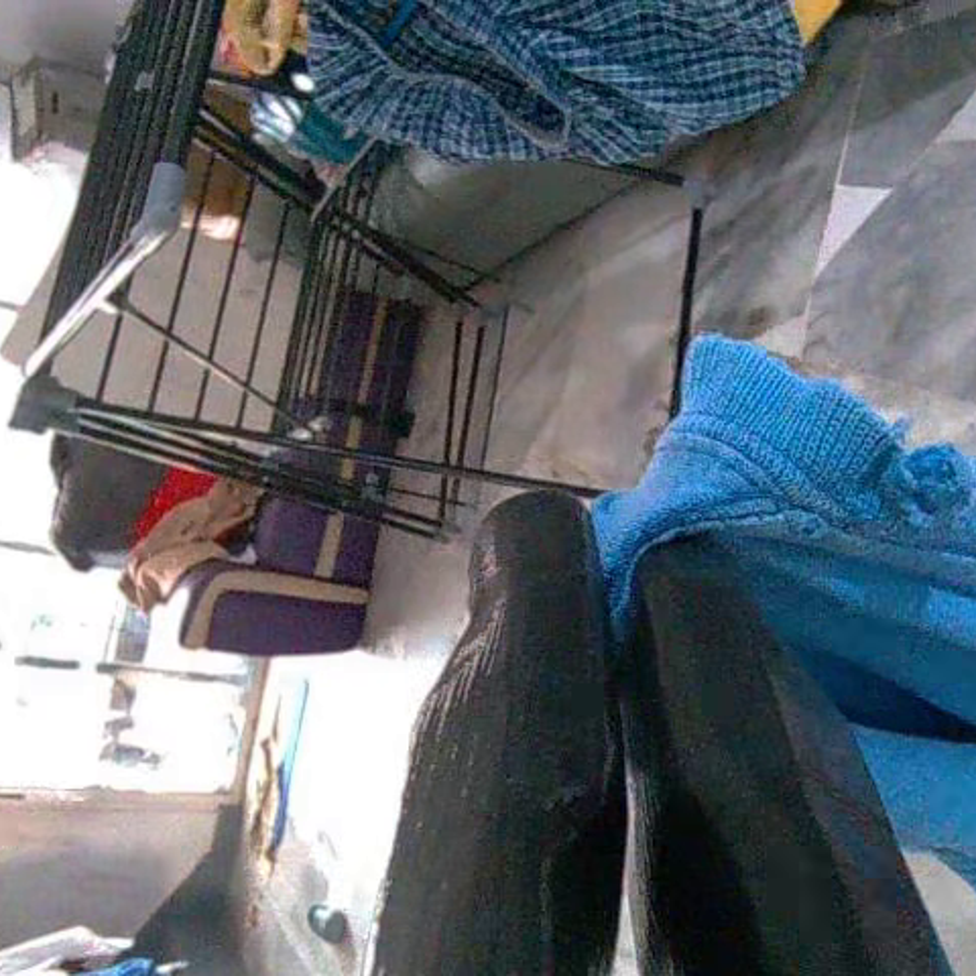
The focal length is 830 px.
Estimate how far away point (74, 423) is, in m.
1.172
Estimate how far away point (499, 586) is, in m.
0.074
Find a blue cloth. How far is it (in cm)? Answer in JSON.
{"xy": [505, 80], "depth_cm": 79.9}
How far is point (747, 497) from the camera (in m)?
0.082
